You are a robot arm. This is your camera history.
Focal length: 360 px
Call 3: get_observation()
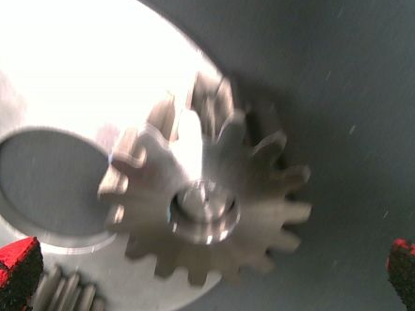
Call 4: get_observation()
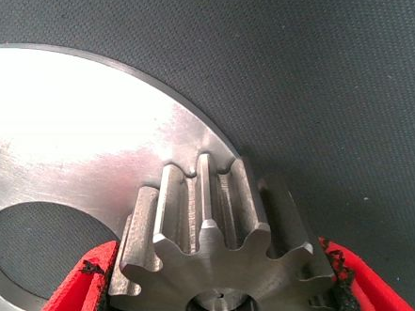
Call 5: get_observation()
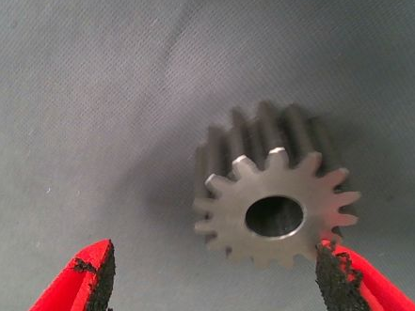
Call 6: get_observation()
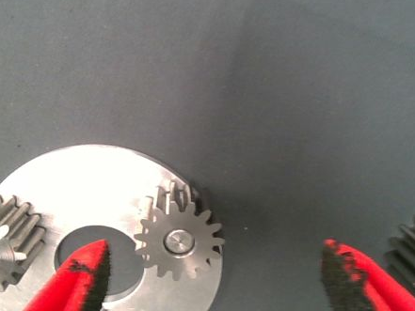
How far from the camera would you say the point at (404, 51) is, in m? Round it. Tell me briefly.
Looks like 0.20 meters.
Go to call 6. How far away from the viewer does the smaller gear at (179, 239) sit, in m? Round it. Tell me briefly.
Roughly 0.17 meters.
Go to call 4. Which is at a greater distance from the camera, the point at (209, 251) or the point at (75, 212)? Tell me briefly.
The point at (75, 212) is farther.
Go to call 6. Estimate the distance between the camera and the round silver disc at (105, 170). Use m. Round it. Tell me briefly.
It's 0.19 meters away.
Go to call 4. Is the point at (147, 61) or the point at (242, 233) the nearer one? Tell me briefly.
It's the point at (242, 233).
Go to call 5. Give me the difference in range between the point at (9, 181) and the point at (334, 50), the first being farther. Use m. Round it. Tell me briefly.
Looks like 0.02 meters.
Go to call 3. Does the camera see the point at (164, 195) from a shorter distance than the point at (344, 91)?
Yep
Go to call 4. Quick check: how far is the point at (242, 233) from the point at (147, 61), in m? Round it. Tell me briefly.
About 0.05 meters, straight-line.
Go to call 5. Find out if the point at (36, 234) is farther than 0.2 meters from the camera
Nope
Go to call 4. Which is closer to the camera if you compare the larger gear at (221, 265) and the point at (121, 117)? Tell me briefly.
That's the larger gear at (221, 265).
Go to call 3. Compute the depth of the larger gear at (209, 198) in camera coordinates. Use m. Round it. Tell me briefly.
0.09 meters or so.
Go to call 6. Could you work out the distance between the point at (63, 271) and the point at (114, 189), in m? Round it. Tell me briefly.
0.12 meters or so.
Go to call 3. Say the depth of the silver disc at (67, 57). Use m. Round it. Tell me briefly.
About 0.10 meters.
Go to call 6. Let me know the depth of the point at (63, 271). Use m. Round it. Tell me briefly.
Looks like 0.08 meters.
